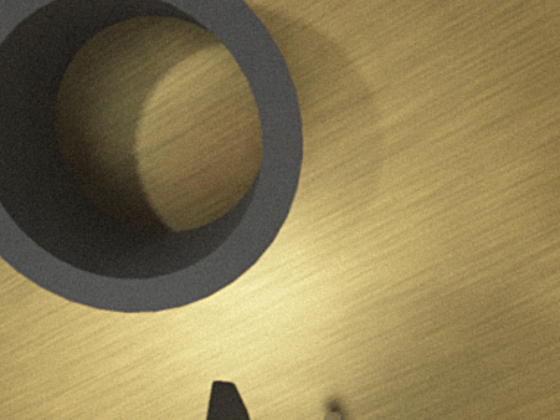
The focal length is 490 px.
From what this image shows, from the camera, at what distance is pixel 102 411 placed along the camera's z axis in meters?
0.206

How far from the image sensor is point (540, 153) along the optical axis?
0.181 meters

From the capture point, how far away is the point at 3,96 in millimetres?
139

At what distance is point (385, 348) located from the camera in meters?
0.199

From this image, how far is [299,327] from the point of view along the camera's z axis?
0.197m

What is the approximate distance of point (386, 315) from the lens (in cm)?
19.6

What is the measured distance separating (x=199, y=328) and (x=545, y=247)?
0.453ft

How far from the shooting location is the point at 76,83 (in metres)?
0.174

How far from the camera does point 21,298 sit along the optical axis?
193 millimetres

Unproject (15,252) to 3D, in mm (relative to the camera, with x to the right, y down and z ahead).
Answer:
(-75, 12, 138)

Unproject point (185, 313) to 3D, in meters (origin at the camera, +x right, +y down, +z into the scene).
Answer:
(-0.038, 0.042, 0.195)

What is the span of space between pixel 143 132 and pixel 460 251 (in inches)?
4.98

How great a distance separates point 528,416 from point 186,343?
0.484 ft

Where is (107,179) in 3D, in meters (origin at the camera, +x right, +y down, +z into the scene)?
(-0.064, -0.011, 0.182)

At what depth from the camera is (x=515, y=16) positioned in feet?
0.558
